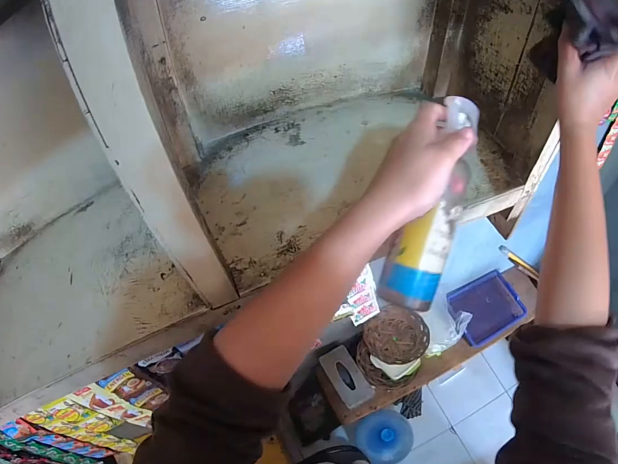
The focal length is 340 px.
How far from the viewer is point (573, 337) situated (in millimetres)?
209

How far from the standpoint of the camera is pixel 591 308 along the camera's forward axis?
218 mm

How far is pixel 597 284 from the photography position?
0.724 feet

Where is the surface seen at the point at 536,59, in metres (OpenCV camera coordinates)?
(0.221, -0.193, 0.268)

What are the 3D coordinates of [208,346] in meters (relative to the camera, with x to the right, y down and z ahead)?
(-0.086, 0.089, 0.263)

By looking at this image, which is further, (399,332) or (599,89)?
(399,332)

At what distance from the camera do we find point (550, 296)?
0.802 ft

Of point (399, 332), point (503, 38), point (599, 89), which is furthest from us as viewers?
point (399, 332)

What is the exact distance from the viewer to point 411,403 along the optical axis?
1.721 metres

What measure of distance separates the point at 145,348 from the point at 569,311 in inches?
15.98

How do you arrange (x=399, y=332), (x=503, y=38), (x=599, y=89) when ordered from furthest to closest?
(x=399, y=332), (x=503, y=38), (x=599, y=89)

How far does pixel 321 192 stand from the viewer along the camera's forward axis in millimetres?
379

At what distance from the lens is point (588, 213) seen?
23.1cm

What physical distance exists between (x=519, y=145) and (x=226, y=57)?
383 millimetres

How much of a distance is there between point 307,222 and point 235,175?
12.0 centimetres

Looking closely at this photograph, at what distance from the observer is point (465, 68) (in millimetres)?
434

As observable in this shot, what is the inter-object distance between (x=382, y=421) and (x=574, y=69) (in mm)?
1519

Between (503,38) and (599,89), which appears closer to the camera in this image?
(599,89)

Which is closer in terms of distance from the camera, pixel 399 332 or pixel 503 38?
pixel 503 38

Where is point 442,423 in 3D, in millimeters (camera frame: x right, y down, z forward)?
(715, 1066, 1593)

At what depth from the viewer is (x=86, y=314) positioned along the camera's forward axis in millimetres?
318

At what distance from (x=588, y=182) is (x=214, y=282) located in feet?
1.126

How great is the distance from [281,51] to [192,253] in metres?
0.291
